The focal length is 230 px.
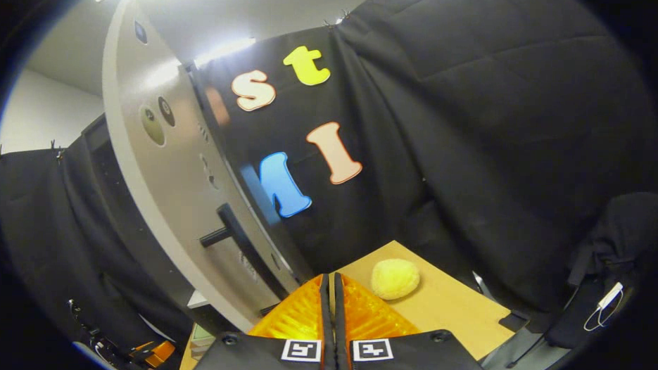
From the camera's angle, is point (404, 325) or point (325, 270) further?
point (325, 270)

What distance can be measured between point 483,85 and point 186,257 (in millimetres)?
927

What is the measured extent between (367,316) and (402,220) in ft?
3.501

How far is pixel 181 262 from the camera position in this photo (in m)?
0.142

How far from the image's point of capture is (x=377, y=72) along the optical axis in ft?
3.090

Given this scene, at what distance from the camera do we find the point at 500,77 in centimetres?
51.6

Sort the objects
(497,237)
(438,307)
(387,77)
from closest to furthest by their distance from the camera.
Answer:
(438,307) < (497,237) < (387,77)

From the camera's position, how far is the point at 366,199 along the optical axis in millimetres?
1063

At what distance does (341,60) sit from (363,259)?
1.170m

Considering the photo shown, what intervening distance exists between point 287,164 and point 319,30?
92.7 centimetres

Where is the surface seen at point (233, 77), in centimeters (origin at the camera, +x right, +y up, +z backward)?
(-44.1, 56.4, -85.8)

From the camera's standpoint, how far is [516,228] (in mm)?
647

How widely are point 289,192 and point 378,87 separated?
703 mm

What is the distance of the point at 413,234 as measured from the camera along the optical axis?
1.087 m

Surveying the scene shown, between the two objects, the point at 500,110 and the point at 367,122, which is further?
the point at 367,122

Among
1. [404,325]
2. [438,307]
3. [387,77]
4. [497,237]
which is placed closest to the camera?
[404,325]

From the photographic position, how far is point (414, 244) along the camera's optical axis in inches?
43.24

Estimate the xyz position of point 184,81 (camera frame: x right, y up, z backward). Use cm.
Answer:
(-27.3, 22.0, -31.3)

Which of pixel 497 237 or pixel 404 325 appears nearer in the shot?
pixel 404 325

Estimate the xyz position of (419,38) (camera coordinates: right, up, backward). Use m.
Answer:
(0.380, 0.692, -0.682)

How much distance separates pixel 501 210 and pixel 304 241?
0.857 meters

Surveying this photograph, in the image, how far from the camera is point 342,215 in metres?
1.023

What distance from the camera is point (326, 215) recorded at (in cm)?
99.9
